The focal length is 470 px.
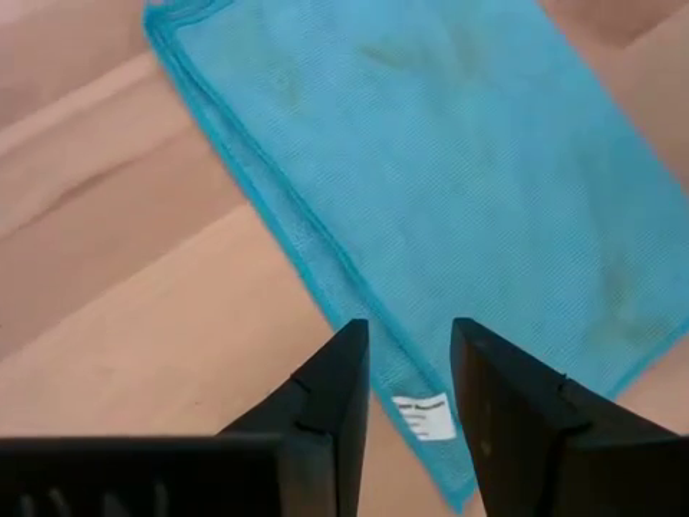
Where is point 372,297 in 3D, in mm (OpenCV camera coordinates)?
(14, 20, 236)

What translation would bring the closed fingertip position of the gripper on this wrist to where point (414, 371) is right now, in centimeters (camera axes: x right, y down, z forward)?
(2.1, 3.7, 12.4)

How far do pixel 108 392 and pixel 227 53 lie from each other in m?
0.18

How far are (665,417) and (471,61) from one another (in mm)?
227

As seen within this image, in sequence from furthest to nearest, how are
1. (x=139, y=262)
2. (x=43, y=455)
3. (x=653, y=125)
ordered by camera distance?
(x=653, y=125)
(x=139, y=262)
(x=43, y=455)

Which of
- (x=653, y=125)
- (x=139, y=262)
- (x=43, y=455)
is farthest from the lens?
(x=653, y=125)

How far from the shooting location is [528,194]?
25.7 cm

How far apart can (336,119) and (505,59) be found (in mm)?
110

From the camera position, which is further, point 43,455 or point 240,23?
point 240,23

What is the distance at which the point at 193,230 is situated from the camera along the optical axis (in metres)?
0.23

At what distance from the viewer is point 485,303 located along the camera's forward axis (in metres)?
0.24

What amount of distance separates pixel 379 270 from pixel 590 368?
127mm

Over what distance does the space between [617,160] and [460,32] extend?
0.392 feet

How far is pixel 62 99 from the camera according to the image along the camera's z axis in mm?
234

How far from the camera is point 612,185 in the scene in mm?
264

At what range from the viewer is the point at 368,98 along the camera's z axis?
0.835ft

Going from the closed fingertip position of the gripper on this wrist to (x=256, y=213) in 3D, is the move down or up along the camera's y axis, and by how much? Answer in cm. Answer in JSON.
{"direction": "up", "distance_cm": 4.3}

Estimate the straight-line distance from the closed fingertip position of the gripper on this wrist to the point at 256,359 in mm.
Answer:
133

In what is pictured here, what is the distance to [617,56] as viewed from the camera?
0.918 feet

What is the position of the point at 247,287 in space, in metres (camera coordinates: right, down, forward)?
(-0.047, 0.015, 0.231)

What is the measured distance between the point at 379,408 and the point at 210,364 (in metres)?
0.09

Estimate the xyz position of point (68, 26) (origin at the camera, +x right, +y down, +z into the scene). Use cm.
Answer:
(-14.0, -11.8, 24.0)

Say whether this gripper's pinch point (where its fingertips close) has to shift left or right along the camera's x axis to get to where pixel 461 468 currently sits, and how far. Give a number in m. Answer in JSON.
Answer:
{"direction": "right", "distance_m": 0.044}

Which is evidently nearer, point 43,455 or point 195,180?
point 43,455

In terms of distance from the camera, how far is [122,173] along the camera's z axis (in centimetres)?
23.2

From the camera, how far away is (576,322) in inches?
9.76
